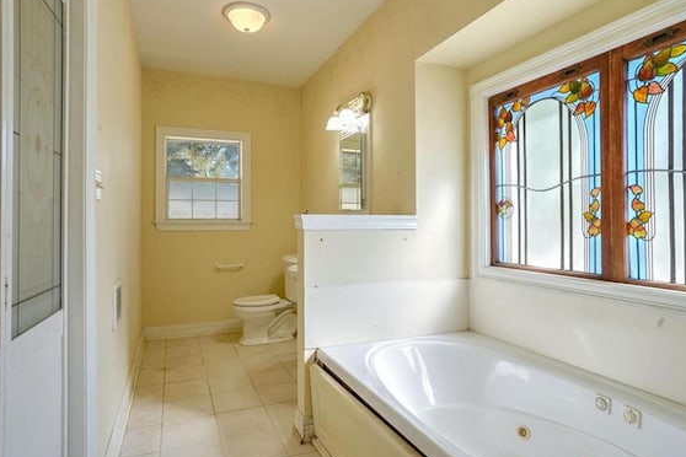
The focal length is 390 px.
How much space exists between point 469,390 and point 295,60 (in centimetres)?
296

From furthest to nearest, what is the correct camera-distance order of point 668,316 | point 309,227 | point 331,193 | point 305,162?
point 305,162 → point 331,193 → point 309,227 → point 668,316

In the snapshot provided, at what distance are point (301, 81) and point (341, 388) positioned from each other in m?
3.21

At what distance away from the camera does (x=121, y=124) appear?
2156 mm

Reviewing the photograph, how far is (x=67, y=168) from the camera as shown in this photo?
4.13ft

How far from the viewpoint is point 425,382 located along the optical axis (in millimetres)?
2016

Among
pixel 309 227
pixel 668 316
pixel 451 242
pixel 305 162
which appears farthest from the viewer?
pixel 305 162

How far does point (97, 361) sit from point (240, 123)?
2943 mm

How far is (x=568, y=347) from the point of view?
1.81m

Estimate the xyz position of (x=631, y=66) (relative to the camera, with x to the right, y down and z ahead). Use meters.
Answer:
(1.18, -0.66, 1.60)

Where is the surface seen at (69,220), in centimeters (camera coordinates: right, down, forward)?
(-91, -3, 127)

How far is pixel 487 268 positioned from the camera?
2.28 meters

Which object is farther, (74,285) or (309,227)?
(309,227)

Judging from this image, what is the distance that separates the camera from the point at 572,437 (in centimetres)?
155

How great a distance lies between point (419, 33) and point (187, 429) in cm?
255

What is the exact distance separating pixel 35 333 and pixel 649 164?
7.19 ft

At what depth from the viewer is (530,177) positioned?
209cm

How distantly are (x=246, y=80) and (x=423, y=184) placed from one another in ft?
8.40

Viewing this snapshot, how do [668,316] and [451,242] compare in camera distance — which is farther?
[451,242]

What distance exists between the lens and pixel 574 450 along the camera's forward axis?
59.9 inches

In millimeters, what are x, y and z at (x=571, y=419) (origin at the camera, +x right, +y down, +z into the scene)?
(923, 773, 1591)

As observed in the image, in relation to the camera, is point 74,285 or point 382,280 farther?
point 382,280

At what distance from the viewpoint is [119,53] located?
211 centimetres
